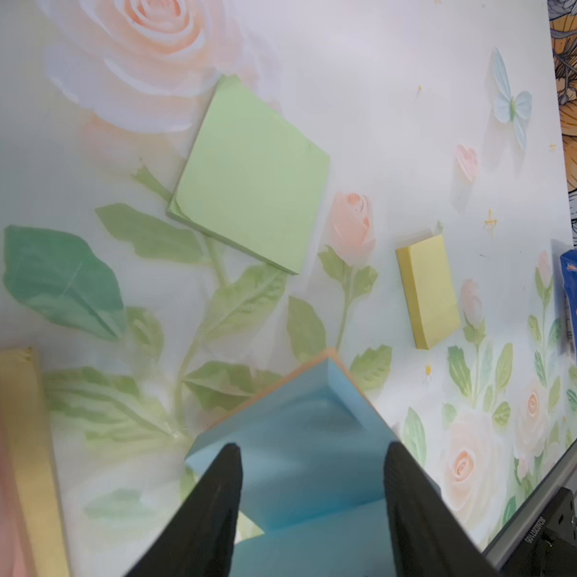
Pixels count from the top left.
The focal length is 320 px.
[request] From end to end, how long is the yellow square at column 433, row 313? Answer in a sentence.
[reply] The maximum extent of the yellow square at column 433, row 313 is roughly 77 millimeters.
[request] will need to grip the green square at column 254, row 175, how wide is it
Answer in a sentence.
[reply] The green square at column 254, row 175 is approximately 80 millimeters in width.
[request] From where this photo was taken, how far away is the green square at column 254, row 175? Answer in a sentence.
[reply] In this image, the depth of the green square at column 254, row 175 is roughly 183 millimeters.
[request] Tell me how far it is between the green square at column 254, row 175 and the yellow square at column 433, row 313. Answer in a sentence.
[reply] Taking depth into account, the green square at column 254, row 175 and the yellow square at column 433, row 313 are 172 millimeters apart.
